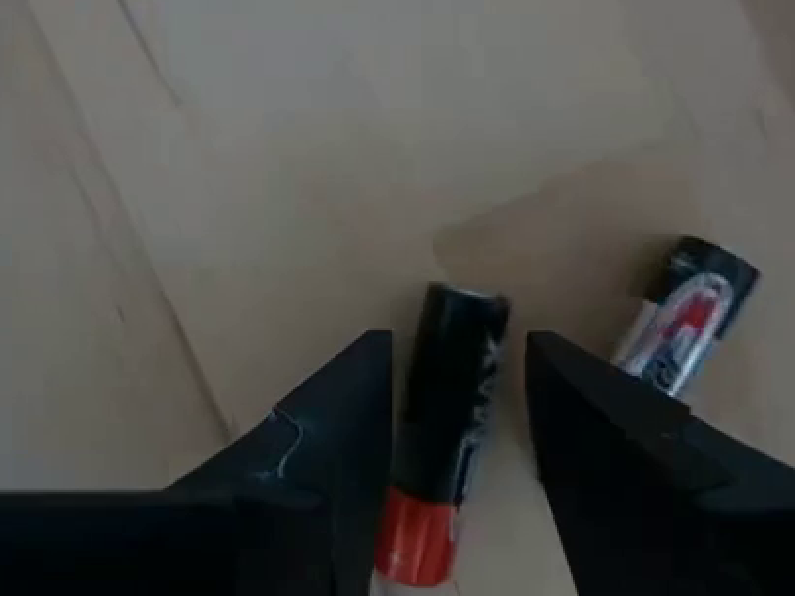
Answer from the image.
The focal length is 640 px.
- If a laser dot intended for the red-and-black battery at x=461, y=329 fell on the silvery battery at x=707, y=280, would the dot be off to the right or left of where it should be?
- right
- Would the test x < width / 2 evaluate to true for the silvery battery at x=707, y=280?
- no
